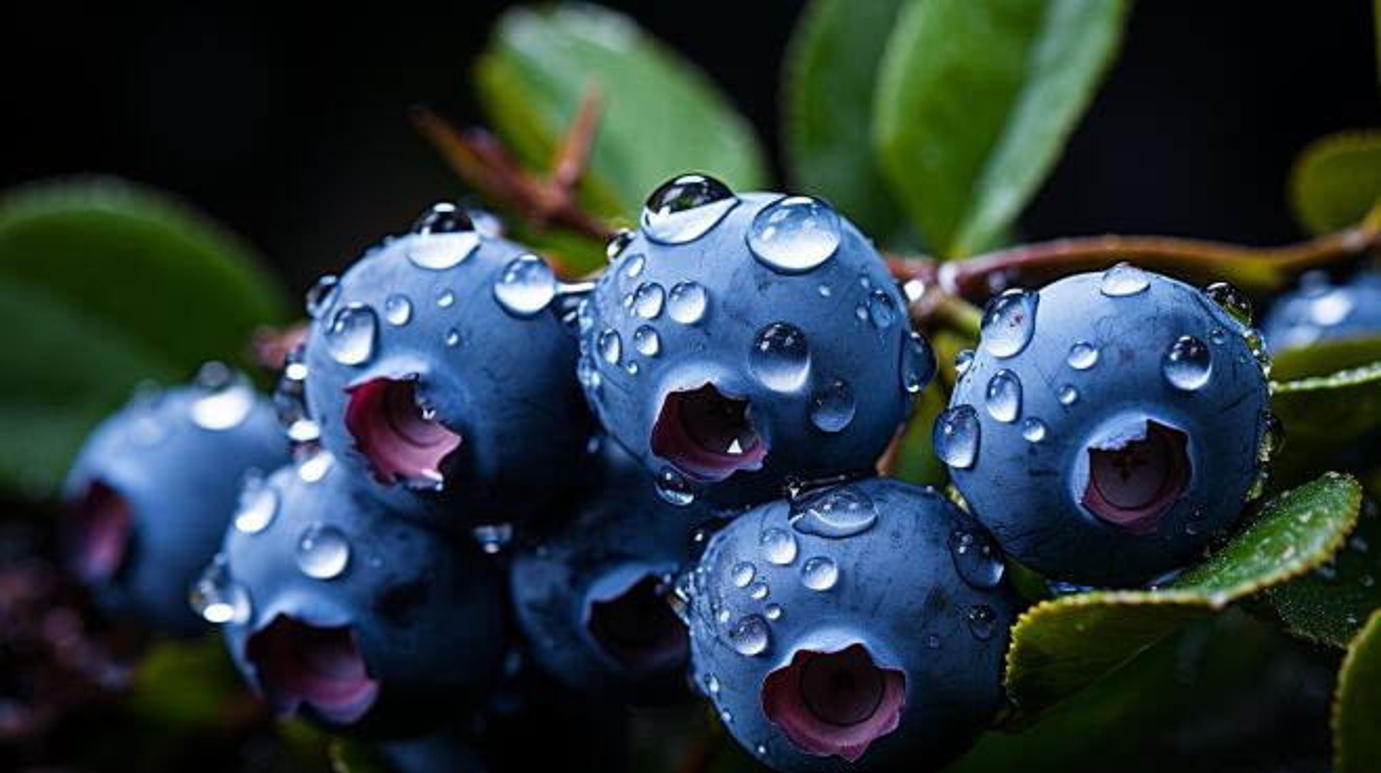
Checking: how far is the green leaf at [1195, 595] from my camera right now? ~10.1 cm.
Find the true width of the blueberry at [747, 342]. ~1.3 cm.
